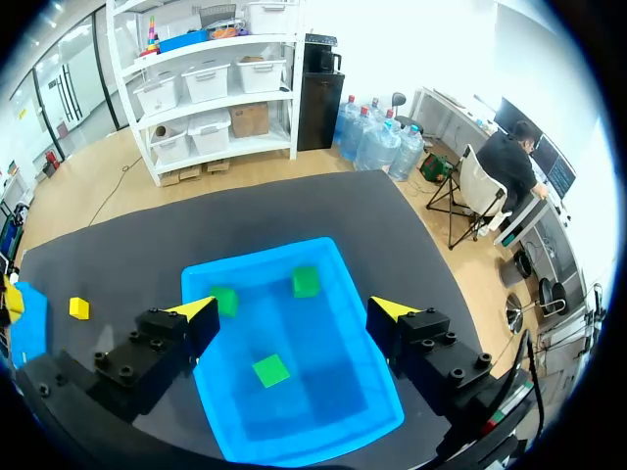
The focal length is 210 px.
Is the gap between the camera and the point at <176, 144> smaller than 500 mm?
No.
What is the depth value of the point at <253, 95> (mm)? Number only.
1082
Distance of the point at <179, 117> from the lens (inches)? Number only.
39.7
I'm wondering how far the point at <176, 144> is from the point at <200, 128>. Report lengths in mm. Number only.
204
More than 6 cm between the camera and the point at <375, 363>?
Yes.
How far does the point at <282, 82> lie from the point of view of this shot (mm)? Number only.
1167
